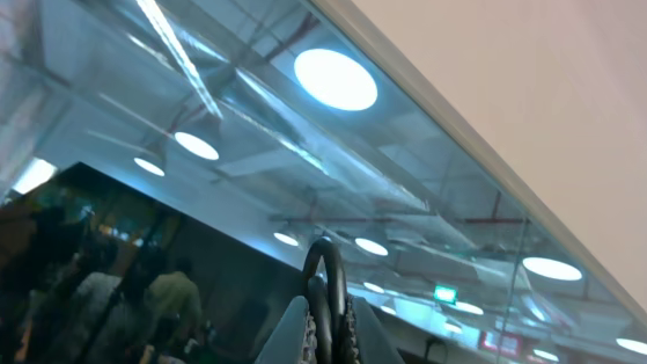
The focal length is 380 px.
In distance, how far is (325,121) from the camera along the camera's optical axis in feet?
6.01

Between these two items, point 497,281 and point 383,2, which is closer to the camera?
point 383,2

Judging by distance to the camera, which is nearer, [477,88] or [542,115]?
[477,88]

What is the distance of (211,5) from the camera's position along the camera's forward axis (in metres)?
1.30

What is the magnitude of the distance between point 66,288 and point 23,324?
190 mm

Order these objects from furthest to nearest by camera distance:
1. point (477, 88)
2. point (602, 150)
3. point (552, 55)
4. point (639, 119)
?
point (639, 119) > point (602, 150) > point (552, 55) > point (477, 88)

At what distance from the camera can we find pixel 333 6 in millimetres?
685

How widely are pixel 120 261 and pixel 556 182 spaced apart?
5.587ft

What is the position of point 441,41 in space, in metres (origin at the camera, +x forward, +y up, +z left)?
(0.787, 0.297, -0.249)

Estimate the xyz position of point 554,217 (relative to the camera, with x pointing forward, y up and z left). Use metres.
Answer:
(1.136, -0.109, -0.714)

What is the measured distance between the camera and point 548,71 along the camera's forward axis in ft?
3.29

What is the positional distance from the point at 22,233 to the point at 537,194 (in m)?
1.89

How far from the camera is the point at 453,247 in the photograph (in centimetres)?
289.5

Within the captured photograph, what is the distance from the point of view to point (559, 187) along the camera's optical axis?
112.3cm

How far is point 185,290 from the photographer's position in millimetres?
1649

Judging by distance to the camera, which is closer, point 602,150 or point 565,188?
point 565,188

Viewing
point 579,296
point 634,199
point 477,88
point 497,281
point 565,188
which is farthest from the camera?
point 497,281

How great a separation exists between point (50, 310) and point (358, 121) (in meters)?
1.56

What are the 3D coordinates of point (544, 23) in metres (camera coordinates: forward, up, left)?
(0.965, 0.414, -0.580)

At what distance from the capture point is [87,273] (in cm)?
159.6

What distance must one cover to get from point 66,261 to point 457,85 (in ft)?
5.40

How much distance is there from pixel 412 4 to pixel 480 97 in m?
0.28

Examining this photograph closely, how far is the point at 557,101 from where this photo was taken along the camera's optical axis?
104.6cm
